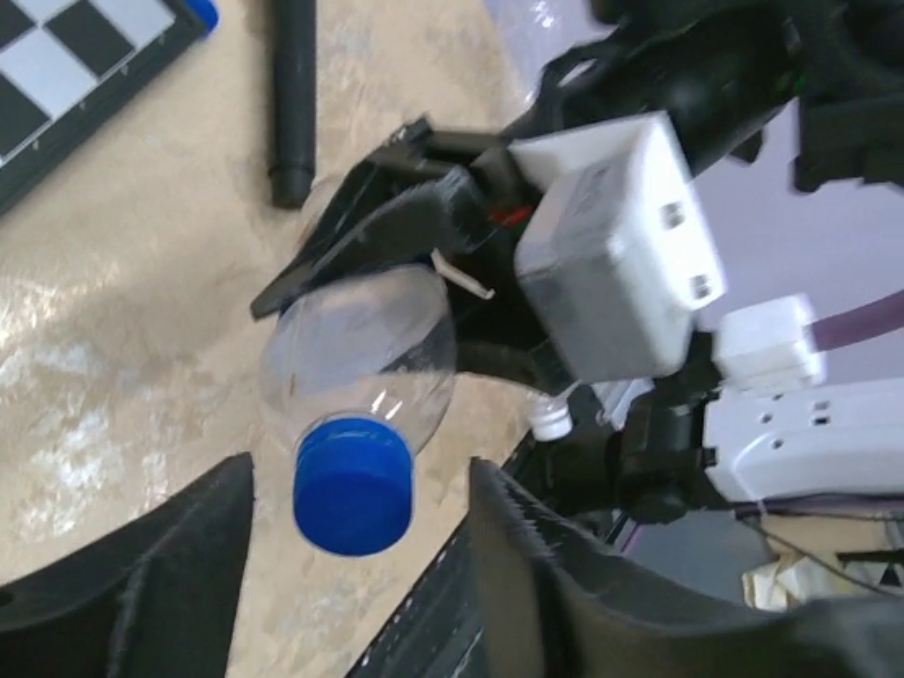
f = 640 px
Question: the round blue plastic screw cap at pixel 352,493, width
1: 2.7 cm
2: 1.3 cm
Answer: 1

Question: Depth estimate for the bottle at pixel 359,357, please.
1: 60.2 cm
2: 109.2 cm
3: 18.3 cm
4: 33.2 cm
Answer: 3

